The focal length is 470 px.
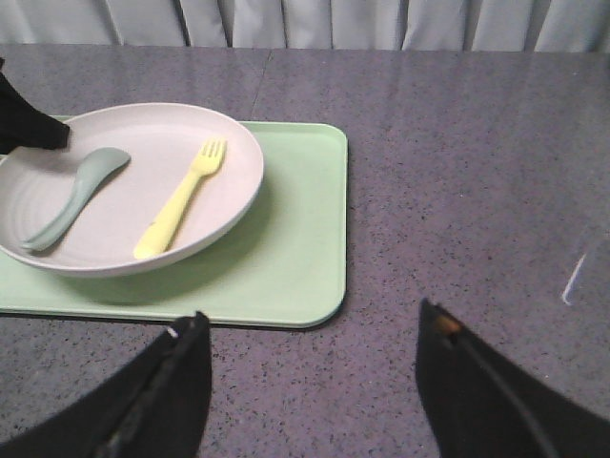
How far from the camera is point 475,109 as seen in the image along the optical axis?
566 millimetres

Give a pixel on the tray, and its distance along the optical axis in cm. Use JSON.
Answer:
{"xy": [305, 239], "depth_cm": 40.3}

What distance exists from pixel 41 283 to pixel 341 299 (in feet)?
0.778

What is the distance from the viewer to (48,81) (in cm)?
63.4

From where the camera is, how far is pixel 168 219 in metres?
0.409

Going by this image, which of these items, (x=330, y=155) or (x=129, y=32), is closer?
(x=330, y=155)

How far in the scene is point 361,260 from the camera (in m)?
0.390

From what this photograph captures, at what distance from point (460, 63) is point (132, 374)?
67.0cm

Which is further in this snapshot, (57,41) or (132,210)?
(57,41)

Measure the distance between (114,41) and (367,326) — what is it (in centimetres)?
62.0

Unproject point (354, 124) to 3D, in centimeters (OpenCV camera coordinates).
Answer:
(6.1, -10.8, 54.5)

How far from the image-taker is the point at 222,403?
0.992 feet

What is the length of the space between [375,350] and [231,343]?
101 millimetres

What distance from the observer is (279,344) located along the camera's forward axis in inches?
13.06

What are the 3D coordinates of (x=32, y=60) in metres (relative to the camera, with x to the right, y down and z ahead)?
(-0.389, -0.227, 0.685)

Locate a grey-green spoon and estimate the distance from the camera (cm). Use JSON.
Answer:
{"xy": [80, 195], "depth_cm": 43.6}

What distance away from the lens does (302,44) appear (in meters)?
0.709

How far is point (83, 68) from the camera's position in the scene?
664mm

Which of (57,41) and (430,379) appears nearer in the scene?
(430,379)
